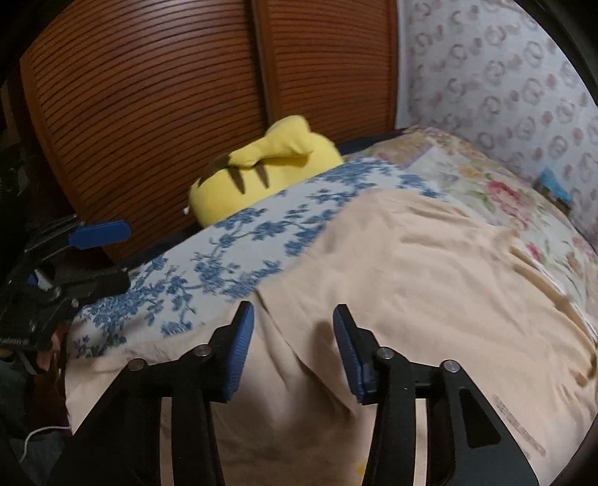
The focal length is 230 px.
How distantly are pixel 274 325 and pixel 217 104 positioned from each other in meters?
0.649

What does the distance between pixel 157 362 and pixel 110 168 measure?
0.597 metres

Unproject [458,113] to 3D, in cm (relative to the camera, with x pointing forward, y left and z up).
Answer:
(123.8, -131.5, 106.0)

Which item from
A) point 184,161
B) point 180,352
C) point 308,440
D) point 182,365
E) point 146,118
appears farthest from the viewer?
point 184,161

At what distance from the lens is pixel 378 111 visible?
0.897 metres

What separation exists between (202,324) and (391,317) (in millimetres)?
139

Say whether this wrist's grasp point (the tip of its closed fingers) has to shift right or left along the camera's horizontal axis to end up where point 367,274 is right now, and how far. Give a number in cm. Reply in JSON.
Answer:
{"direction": "right", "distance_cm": 5.7}

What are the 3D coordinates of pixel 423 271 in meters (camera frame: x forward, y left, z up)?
(0.168, -0.108, -0.020)

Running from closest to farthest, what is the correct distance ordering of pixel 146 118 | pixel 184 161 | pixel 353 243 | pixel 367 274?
pixel 367 274
pixel 353 243
pixel 146 118
pixel 184 161

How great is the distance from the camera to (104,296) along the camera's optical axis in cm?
10.3

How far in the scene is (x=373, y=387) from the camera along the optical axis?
0.065 metres

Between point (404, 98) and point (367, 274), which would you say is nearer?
point (367, 274)

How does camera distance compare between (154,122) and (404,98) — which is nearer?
(154,122)

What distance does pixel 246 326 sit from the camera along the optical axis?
0.351 feet

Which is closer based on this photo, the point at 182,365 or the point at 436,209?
the point at 182,365

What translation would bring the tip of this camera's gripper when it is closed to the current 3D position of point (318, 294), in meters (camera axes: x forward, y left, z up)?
(0.033, -0.017, 0.003)

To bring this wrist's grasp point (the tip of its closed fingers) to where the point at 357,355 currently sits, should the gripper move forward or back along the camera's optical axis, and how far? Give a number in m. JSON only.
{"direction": "back", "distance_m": 0.049}

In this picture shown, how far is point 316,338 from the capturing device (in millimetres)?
137

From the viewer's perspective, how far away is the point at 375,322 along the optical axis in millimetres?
145

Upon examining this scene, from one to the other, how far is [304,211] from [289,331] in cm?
12.9

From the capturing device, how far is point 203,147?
1.995 ft

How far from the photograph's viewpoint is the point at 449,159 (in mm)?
822

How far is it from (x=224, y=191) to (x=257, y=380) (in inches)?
15.27

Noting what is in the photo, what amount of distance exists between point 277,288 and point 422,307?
0.360 feet

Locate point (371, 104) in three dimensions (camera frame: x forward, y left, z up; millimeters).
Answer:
(846, -352, 641)

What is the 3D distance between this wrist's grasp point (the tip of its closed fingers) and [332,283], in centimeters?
4.9

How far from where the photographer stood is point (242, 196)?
1.478 ft
